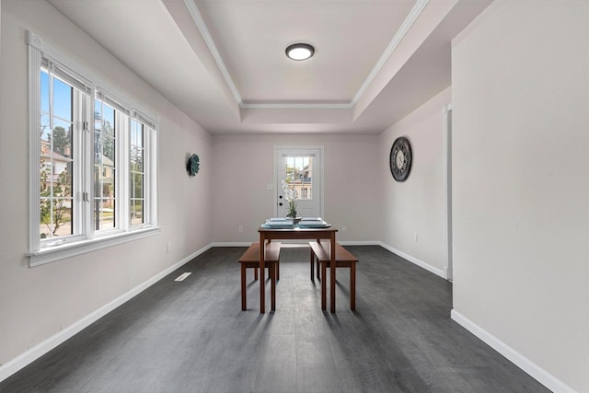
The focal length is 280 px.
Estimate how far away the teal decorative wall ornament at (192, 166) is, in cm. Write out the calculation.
Edge pixels: (193, 153), (193, 176)
Physical size ≈ 37.4 cm
Size in the image = 176 − 153 = 23 px
Depth = focal length × physical size / size in the image = 280 × 37.4 / 23 = 455.3 cm
